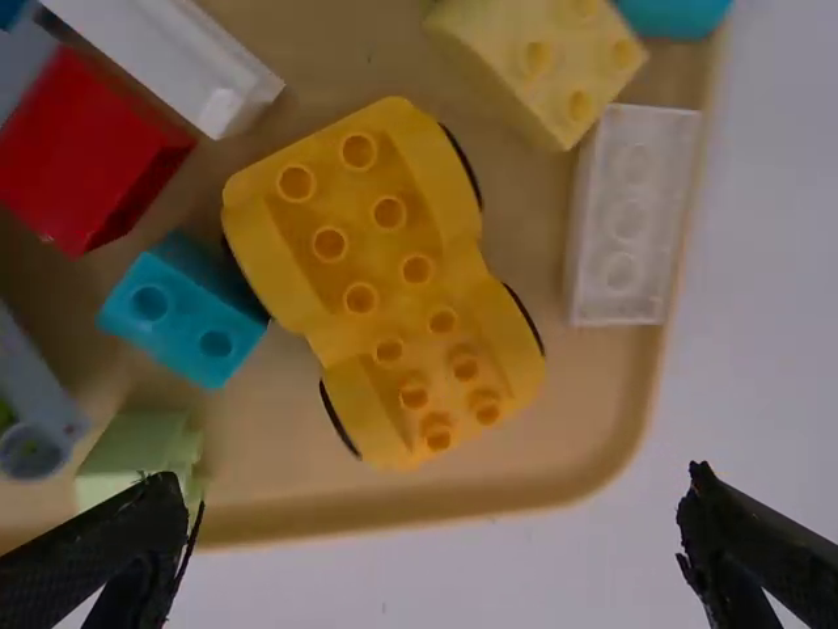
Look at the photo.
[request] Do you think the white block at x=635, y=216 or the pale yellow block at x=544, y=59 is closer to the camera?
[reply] pale yellow block
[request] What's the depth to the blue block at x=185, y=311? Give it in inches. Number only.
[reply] 5
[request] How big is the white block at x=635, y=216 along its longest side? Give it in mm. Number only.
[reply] 65
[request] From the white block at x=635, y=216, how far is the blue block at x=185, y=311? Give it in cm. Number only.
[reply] 13
